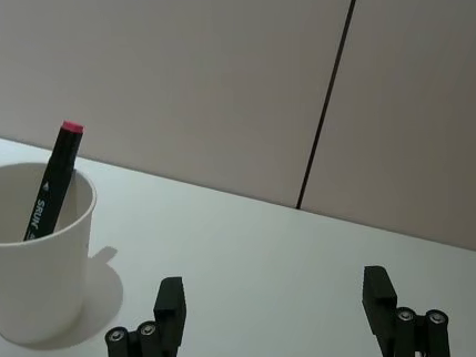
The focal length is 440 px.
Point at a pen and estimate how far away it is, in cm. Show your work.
Pixel: (52, 181)
Endpoints: (43, 179), (68, 187)
Size in pixels = sqrt((68 - 43)^2 + (187 - 179)^2) = 26 px
Actual size ≈ 1.8 cm
Depth = focal length * actual size / size in pixels = 440 * 1.8 / 26 = 30.5 cm
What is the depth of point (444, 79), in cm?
41.2
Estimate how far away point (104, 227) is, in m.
0.44
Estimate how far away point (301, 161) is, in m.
0.49
